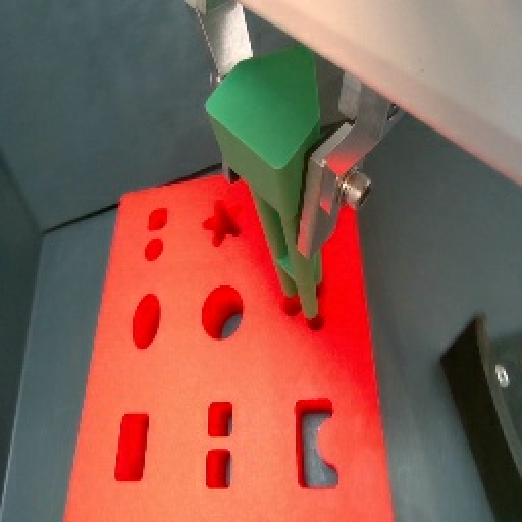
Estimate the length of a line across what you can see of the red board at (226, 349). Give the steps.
Physical size ≈ 22.6 cm
Edges: (94, 349), (370, 349)
Size in pixels = 370 - 94 = 276 px
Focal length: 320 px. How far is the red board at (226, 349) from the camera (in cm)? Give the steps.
Distance = focal length × physical size / size in pixels = 320 × 22.6 / 276 = 26.2 cm
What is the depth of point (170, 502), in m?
0.220
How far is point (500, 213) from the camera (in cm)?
28.9
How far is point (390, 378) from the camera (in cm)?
26.2
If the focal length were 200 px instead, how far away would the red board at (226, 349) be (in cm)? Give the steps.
Distance = focal length × physical size / size in pixels = 200 × 22.6 / 276 = 16.4 cm
